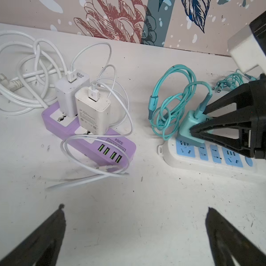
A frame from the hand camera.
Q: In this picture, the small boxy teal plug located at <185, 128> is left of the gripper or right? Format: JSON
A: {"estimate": "right"}
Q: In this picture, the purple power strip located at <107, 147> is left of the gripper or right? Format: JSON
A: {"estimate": "left"}
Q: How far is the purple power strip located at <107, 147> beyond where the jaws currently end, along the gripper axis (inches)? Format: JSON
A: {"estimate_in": 5.2}
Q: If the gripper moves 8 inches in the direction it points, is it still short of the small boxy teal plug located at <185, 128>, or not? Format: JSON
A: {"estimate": false}
